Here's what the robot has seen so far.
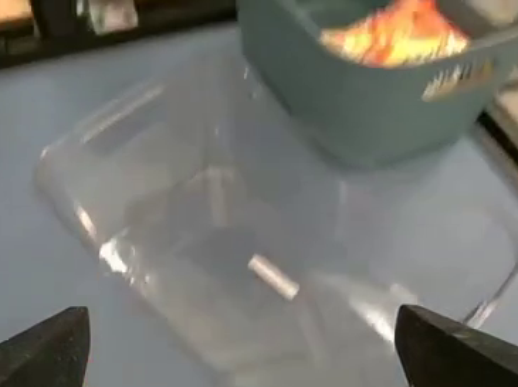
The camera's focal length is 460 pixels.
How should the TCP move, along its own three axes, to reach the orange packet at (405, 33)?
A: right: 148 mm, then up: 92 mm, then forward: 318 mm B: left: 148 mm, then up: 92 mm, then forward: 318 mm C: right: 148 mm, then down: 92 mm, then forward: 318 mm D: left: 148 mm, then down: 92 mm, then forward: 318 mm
A
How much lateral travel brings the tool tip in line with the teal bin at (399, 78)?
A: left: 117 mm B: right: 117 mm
B
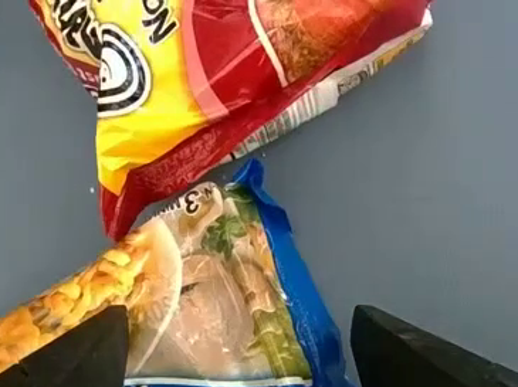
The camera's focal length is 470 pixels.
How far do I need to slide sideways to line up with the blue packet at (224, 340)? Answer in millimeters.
Left: 7 mm.
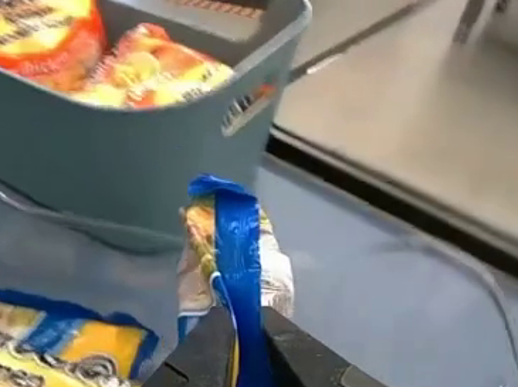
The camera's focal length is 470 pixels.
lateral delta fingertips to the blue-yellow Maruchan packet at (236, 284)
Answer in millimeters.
Left: 4 mm.
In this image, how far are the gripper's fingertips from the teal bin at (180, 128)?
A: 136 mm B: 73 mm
A
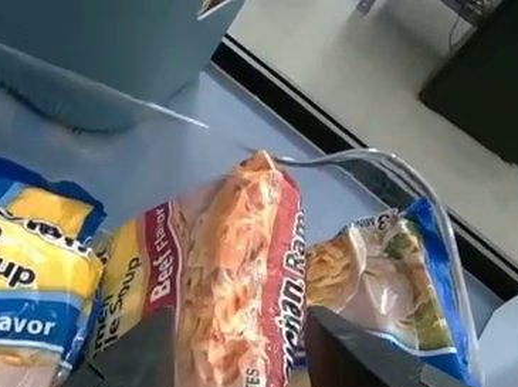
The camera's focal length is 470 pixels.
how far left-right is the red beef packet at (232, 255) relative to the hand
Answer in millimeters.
Left: 4 mm.
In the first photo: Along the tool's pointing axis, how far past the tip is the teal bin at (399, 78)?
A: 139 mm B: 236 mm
B
